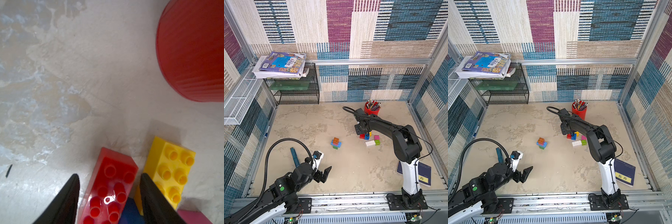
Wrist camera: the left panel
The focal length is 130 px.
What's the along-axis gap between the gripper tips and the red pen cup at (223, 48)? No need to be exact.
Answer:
Looks like 1 centimetre.
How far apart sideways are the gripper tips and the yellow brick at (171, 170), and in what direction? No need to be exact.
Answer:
My estimate is 5 centimetres to the right.
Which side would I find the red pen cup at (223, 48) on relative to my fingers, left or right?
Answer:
Right.
